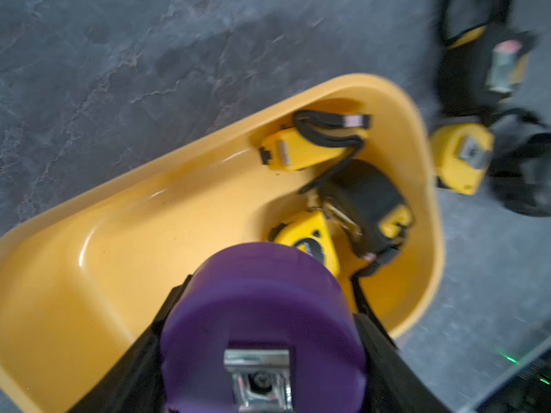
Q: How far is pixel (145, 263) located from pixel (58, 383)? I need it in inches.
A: 2.9 inches
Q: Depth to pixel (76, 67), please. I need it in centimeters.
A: 12.9 centimeters
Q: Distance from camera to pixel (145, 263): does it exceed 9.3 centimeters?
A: yes
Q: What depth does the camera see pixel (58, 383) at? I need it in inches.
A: 4.3 inches
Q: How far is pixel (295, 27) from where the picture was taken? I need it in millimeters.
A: 168 millimeters
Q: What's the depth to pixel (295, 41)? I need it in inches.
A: 6.7 inches
